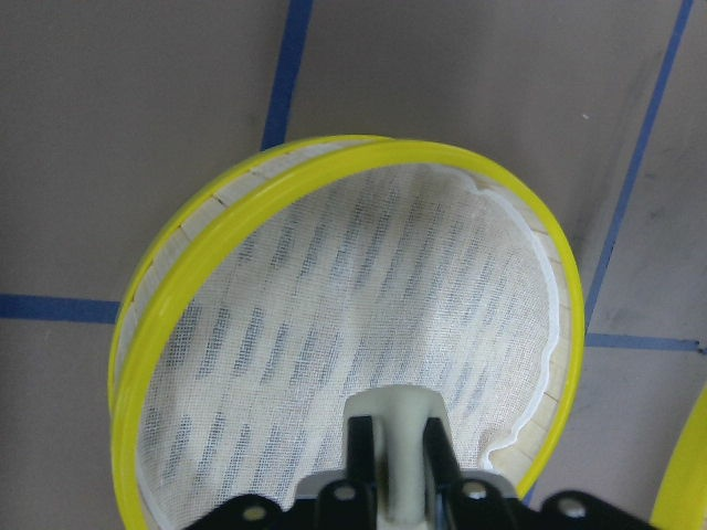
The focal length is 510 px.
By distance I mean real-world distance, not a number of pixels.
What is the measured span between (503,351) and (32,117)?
0.230 metres

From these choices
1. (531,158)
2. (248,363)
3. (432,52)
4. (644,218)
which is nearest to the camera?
(248,363)

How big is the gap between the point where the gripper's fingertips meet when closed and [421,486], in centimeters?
2.4

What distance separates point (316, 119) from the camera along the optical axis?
0.231 meters

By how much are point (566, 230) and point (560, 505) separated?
24.3cm

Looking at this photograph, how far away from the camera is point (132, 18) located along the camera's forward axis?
0.622 feet

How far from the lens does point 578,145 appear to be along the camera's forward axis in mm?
306

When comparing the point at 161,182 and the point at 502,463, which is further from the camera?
the point at 502,463

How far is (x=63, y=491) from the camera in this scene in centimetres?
22.6

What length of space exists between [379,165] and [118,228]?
0.109 metres

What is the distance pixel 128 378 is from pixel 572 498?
0.132 m

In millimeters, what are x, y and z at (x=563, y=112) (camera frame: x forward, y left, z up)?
(294, -119, 88)

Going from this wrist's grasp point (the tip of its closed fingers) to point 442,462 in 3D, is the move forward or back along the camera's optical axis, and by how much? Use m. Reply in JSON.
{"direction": "back", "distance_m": 0.031}

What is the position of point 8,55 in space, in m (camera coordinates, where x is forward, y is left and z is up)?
(0.176, 0.122, 0.072)

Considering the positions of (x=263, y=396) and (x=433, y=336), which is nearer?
(x=263, y=396)

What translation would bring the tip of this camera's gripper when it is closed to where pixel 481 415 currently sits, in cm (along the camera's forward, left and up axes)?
(10.7, -5.2, -2.1)

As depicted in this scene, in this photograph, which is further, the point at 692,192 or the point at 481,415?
the point at 692,192

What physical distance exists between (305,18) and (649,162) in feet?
0.820

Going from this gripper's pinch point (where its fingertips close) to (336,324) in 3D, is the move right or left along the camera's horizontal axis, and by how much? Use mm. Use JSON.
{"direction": "left", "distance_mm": 22}

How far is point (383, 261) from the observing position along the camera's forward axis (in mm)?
239

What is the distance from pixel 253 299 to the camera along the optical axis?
21.8cm

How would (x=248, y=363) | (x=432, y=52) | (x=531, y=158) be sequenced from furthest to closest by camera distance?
(x=531, y=158)
(x=432, y=52)
(x=248, y=363)

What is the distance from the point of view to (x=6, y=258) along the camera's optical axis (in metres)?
0.192

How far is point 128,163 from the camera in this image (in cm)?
20.2

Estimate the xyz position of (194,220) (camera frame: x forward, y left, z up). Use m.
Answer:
(0.196, 0.063, 0.017)

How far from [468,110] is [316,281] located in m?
0.121

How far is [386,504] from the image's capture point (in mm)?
136
